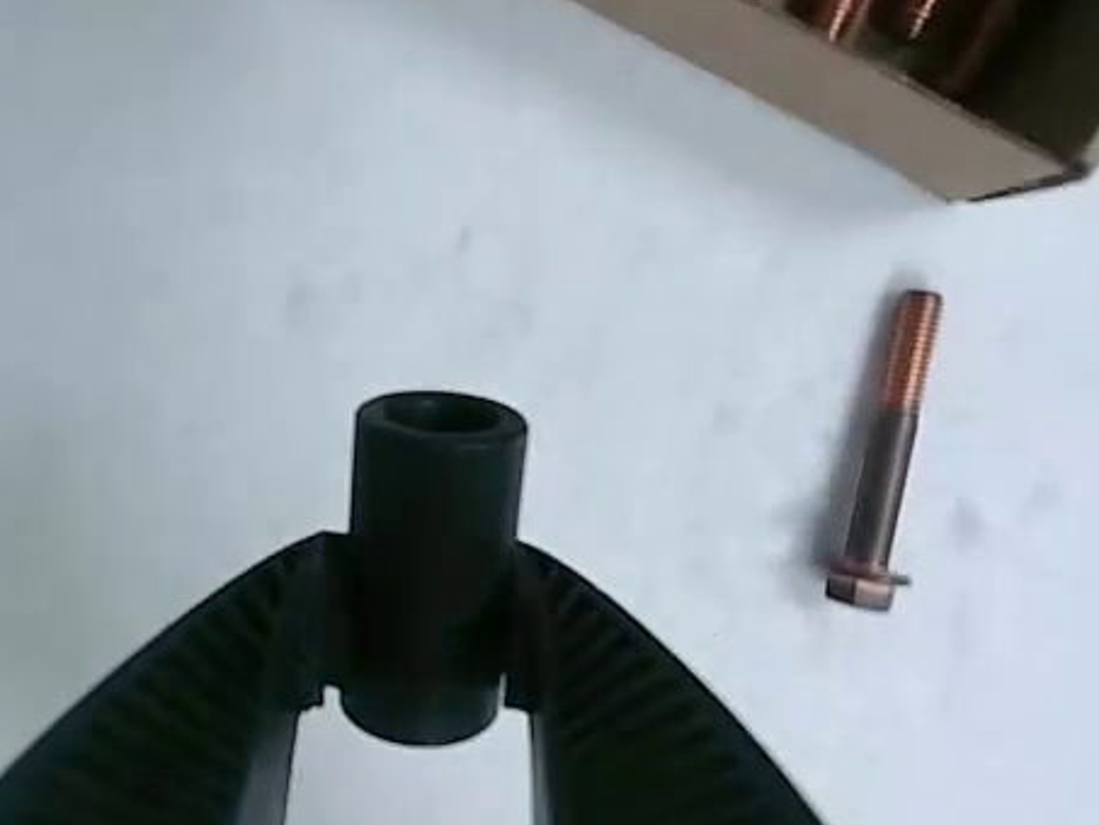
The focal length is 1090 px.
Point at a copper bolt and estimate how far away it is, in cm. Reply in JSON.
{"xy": [879, 447], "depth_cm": 24.8}
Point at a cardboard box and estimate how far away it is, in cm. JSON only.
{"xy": [709, 20], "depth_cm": 21.6}
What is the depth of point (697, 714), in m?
0.10
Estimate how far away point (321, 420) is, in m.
0.26
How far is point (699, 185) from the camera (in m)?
0.25
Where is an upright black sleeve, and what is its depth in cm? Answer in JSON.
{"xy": [435, 520], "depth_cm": 12.4}
